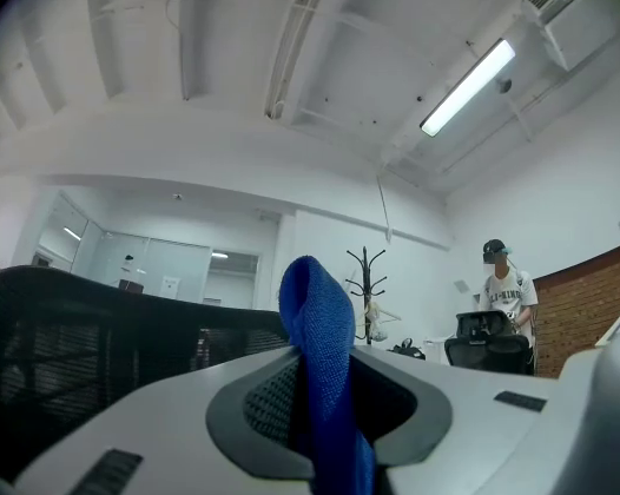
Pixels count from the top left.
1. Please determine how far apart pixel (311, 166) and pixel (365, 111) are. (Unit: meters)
Around 1.033 m
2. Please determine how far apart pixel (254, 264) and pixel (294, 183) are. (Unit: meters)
Around 2.255 m
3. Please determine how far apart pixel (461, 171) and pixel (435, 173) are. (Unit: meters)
Around 0.436 m
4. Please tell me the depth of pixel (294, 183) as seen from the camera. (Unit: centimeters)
Around 170.8 cm
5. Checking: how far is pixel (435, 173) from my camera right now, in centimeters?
Around 221.3 cm
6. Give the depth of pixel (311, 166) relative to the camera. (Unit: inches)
Around 73.9 in
